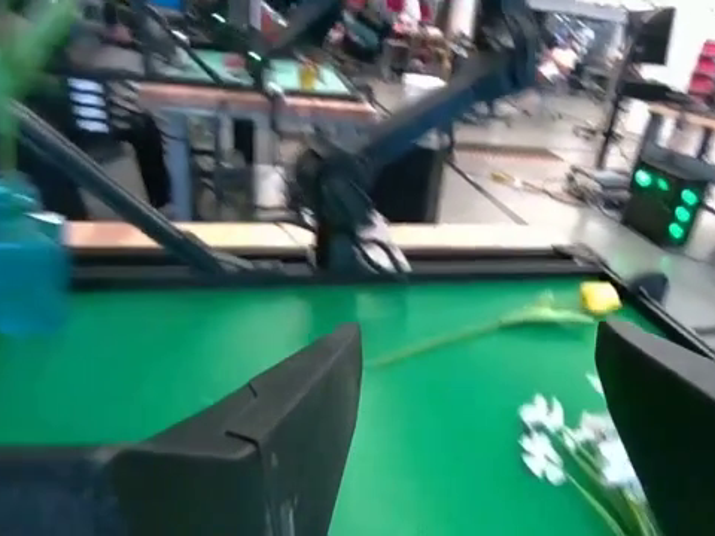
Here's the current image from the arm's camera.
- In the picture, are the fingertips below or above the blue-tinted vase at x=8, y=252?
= below
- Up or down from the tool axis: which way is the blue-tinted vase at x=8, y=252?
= down
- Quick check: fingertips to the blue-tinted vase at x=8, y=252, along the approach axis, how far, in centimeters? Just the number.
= 26.7
